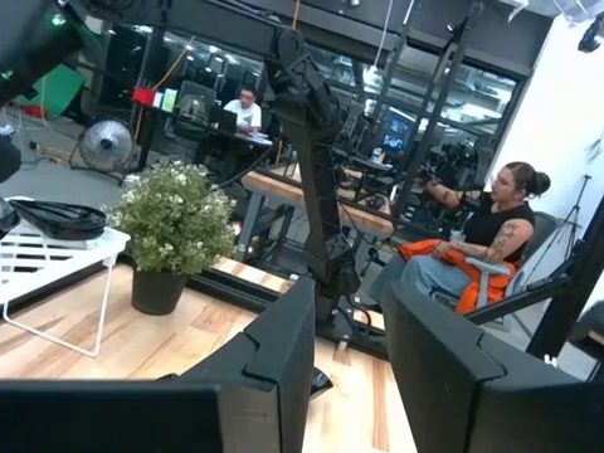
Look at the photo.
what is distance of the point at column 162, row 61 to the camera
About 419 centimetres.

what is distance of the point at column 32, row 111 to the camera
About 459 centimetres.

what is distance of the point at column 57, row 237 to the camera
About 39 centimetres.

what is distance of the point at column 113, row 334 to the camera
About 52 centimetres.

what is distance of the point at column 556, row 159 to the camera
About 359 centimetres.

